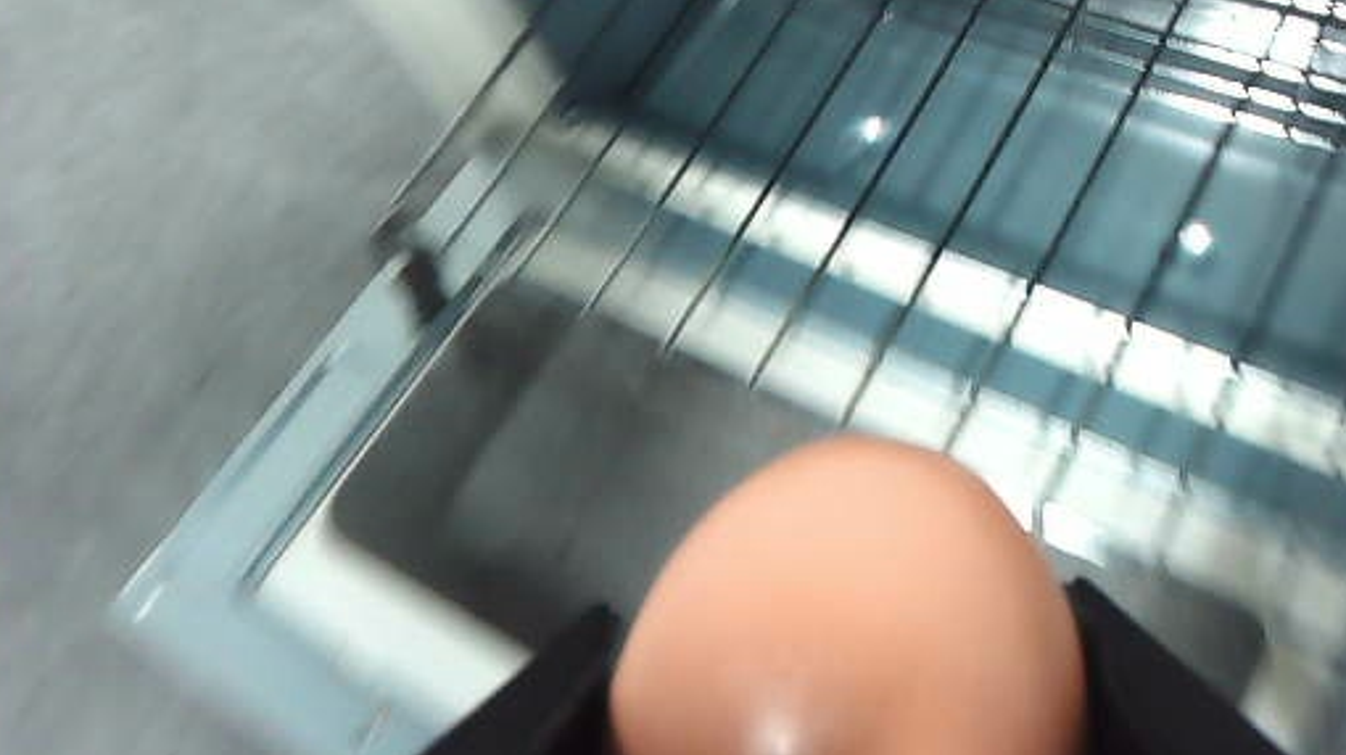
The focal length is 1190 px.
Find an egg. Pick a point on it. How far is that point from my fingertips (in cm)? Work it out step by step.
Where the fingertips would meet: pixel (843, 630), depth: about 12.3 cm
Egg: pixel (845, 698), depth: about 8.5 cm
Ahead = object depth - fingertip depth = 8.5 - 12.3 = -3.8 cm
Right of the fingertips: about 0.0 cm
Down from the fingertips: about -0.4 cm
Straight-line distance = sqrt(ahead^2 + right^2 + down^2) = sqrt((-3.8)^2 + 0.0^2 + (-0.4)^2) = 3.8 cm
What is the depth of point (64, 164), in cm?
44.6
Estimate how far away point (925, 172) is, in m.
0.357
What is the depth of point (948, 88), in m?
0.368
